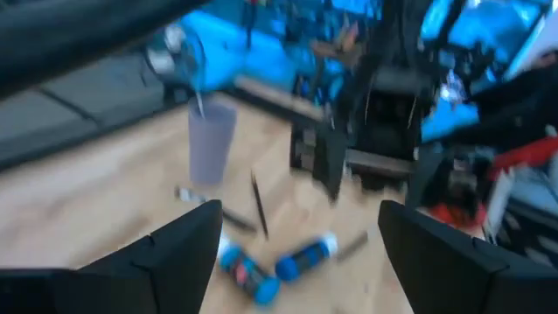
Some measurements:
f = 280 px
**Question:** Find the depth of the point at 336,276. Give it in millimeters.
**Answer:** ~393 mm.

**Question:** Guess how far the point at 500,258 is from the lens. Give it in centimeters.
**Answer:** ~6.4 cm.

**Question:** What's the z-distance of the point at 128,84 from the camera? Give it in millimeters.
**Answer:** ~2768 mm.

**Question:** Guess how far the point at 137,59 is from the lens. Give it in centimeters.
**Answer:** ~336.8 cm.

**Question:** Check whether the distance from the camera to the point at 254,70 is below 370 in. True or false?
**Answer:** True.

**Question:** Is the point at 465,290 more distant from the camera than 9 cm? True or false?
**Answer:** False.

